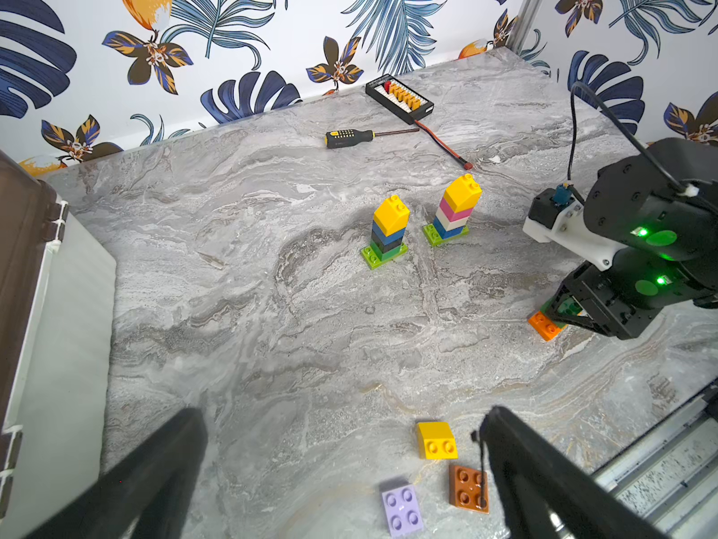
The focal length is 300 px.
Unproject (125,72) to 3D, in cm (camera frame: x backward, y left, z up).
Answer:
(-48.3, 40.2, 31.8)

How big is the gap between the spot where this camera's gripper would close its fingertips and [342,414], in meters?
0.27

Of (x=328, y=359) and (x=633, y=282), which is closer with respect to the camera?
(x=633, y=282)

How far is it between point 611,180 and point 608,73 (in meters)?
0.66

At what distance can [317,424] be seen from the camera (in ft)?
1.13

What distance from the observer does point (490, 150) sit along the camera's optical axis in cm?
58.2

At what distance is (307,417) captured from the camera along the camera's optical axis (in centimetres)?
34.6

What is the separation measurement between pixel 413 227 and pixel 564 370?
26.1 centimetres

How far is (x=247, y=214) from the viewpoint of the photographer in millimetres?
481

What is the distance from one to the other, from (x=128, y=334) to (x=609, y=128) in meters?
0.92

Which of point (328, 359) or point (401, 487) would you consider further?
point (328, 359)

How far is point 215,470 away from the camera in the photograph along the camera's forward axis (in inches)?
12.48

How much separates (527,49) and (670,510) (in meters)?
0.92

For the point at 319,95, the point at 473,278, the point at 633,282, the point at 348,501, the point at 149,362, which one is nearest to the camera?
the point at 633,282

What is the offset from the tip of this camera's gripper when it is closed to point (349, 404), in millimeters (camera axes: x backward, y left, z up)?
(-257, 8, -99)

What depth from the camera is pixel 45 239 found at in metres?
0.28

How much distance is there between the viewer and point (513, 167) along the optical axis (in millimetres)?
562

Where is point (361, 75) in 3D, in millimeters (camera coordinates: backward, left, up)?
(-685, -3, 425)

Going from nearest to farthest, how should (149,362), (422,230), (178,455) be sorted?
(178,455)
(149,362)
(422,230)

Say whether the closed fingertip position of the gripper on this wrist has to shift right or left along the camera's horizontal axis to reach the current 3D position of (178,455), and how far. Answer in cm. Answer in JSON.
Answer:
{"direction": "left", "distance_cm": 4.5}

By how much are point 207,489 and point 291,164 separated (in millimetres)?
454

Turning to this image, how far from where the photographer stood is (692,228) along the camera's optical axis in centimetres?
20.9

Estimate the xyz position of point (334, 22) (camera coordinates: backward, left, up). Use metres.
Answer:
(-0.583, 0.050, 0.467)

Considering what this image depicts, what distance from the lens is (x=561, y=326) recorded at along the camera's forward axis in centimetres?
39.7

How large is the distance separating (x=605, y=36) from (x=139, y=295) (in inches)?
39.72

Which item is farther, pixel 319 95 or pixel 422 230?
pixel 319 95

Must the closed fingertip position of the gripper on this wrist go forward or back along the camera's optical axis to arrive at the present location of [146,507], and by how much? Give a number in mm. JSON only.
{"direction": "back", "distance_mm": 21}
